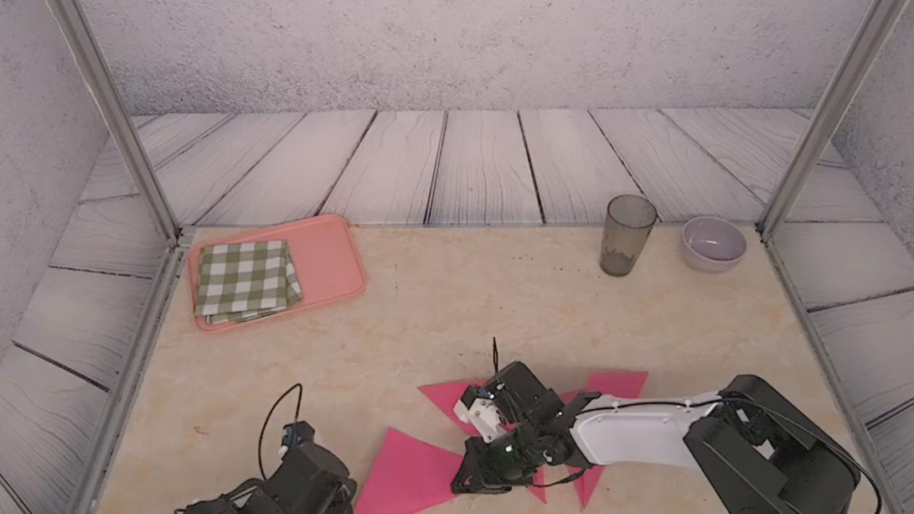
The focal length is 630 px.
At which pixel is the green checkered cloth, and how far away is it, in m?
(235, 283), 1.139 m
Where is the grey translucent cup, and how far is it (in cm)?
(628, 224), 107.0 cm
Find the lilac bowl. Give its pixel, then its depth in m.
(710, 243), 1.165 m
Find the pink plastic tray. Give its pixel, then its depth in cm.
(327, 251), 120.6 cm
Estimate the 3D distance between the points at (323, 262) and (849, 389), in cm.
93.0
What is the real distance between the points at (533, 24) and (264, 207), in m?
0.610
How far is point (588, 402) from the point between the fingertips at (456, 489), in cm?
28.6
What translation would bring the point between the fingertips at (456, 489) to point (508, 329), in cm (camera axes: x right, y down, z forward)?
9.7, -21.0, 18.9
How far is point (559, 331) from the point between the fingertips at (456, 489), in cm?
33.1
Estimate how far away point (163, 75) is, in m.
1.032
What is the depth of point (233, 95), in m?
1.060
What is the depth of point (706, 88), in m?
1.053
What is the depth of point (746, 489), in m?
0.489
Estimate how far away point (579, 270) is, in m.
1.173
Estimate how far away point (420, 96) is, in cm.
107.0
